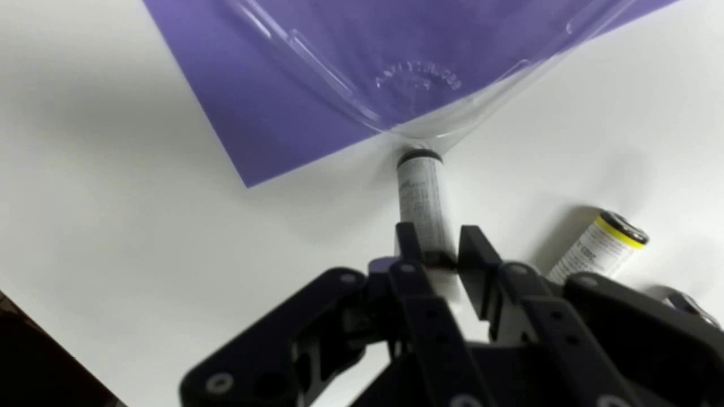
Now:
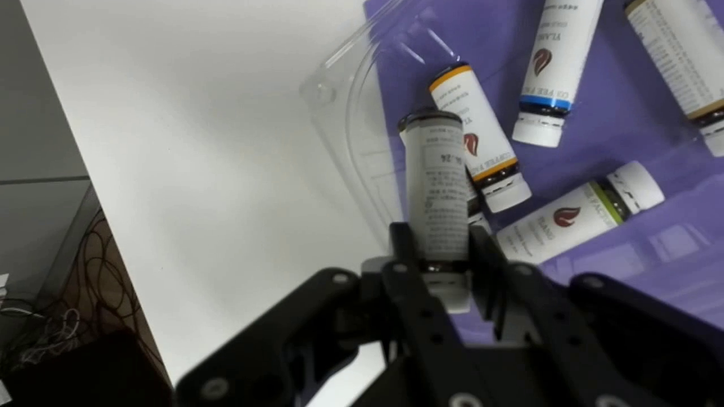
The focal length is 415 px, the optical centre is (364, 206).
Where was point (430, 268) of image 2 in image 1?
moved
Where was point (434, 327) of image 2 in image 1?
on the gripper
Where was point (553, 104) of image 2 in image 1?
out of view
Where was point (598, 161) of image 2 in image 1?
out of view
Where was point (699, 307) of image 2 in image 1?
out of view
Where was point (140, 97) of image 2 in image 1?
out of view
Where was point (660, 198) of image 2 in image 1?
out of view
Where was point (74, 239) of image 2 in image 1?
out of view
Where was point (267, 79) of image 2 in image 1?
out of view
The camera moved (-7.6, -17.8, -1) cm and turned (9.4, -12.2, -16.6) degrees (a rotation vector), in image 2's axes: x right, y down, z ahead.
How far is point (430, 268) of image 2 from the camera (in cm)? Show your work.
In image 1: it moved, so can't triangulate
Depth ≈ 15.0 cm
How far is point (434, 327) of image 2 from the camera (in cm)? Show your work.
In image 1: it moves with the camera, so can't triangulate
Depth ≈ 9.3 cm
